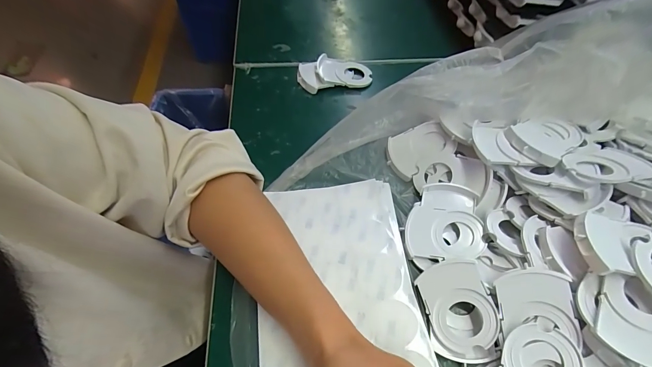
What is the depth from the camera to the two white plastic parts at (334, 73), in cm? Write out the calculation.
Edges: (297, 79), (370, 70)
Real size across the view ≈ 10.4 cm
Size in pixels = √((370 − 297)² + (79 − 70)²) = 74 px
Focal length ≈ 320 px
Depth = focal length × real size ÷ size in pixels = 320 × 10.4 ÷ 74 = 45.0 cm
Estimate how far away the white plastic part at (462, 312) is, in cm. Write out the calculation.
Edges: (445, 261), (475, 364)
Real size across the view ≈ 9.4 cm
Size in pixels = √((475 − 445)² + (364 − 261)²) = 107 px
Depth = focal length × real size ÷ size in pixels = 320 × 9.4 ÷ 107 = 28.1 cm
